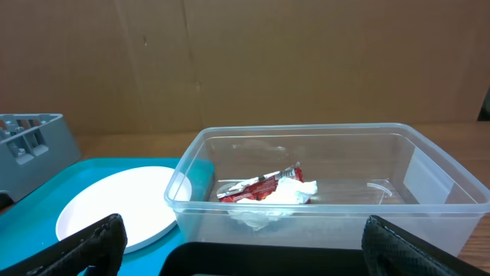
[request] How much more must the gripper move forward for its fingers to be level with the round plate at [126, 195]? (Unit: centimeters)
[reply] 26.0
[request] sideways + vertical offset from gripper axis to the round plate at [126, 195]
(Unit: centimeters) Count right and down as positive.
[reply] (-19.5, 18.7)
